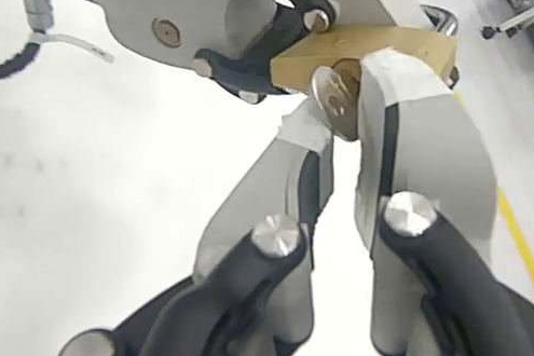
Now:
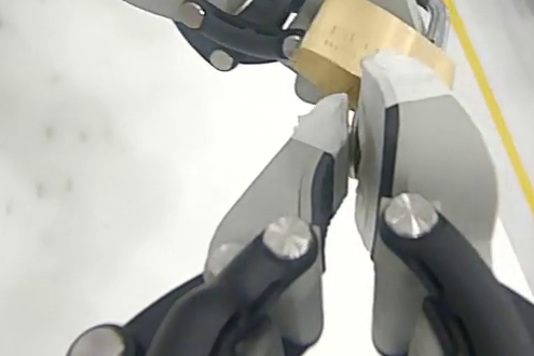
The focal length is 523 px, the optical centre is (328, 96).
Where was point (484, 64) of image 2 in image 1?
[477, 121]
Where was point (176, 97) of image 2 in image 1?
[128, 131]
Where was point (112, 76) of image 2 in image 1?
[67, 109]
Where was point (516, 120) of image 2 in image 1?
[510, 177]
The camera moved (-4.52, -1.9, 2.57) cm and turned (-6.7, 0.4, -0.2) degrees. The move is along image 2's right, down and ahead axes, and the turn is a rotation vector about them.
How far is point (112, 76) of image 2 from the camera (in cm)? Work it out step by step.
Same point in image 1: (67, 109)
Lens distortion: too large to triangulate
Depth ~ 30.8 cm
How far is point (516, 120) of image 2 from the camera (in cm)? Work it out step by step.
Same point in image 1: (510, 177)
Lens distortion: small
Without the rotation = (510, 177) rotated by (6.7, -0.4, 0.2) degrees = (504, 116)
Shift in x = 504 - 516 = -12 px
Pixels from centre = 504 - 328 = 176 px
Depth = (focal length * move right - pixels from centre * move ahead) / shift = (523 * (-4.52) - 176 * 2.57) / (-12) = (-2363.96 - 452.32) / (-12) = -2816.28 / (-12) = 234.7 cm
